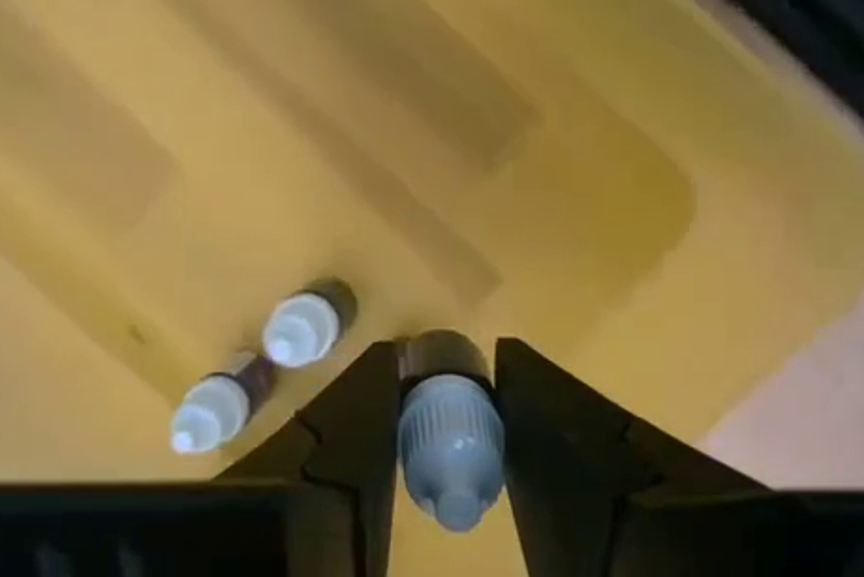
With respect to the fingers, the white cap near (215, 408) is located on the left.
Ignoring sideways offset, the white cap near (215, 408) is ahead of the fingertips along the tool axis by 0.04 meters.
For the arm to point straight at the white cap near (215, 408), its up/down shift in the gripper's own frame is 0.04 meters down.
